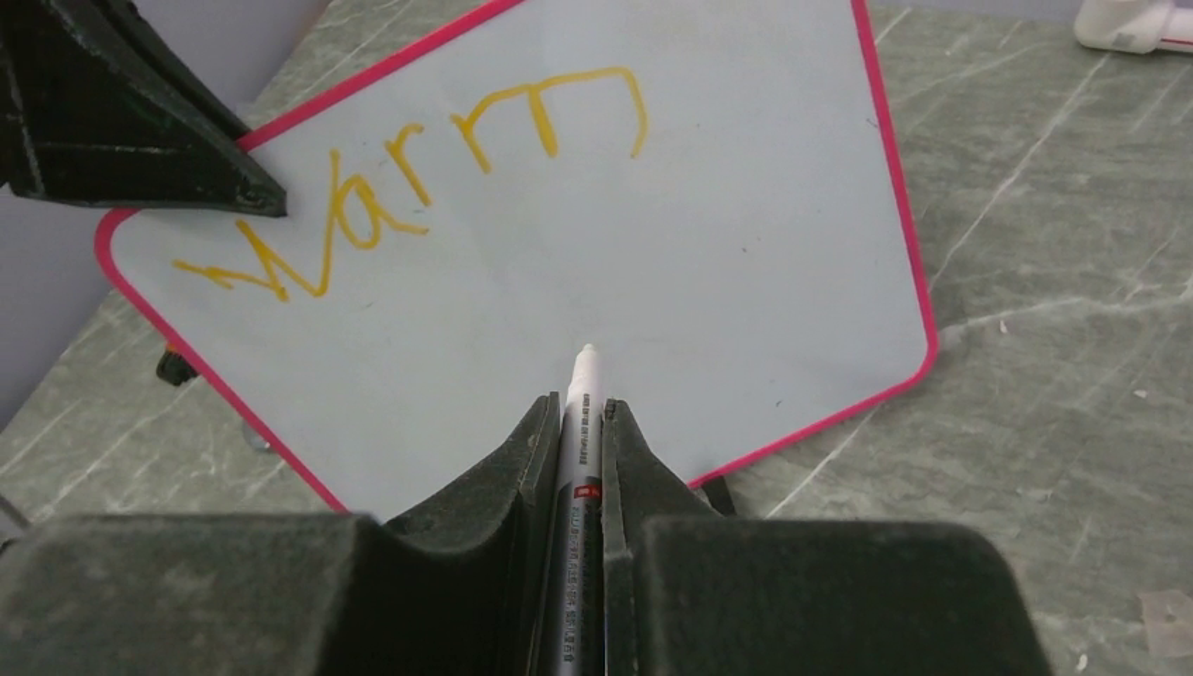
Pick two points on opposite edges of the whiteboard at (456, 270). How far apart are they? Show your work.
Actual size ≈ 36.0 cm
Edge pixels: (164, 331), (901, 179)
Size in pixels = sqrt((901 - 164)^2 + (331 - 179)^2) = 753 px
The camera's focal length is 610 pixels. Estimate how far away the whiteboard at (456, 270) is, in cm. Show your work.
Depth = focal length * actual size / size in pixels = 610 * 36.0 / 753 = 29.2 cm
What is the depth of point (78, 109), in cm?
21.5
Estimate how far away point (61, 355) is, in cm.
60.9
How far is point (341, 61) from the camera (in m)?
0.67
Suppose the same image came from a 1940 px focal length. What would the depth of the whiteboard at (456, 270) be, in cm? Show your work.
Depth = focal length * actual size / size in pixels = 1940 * 36.0 / 753 = 92.7 cm
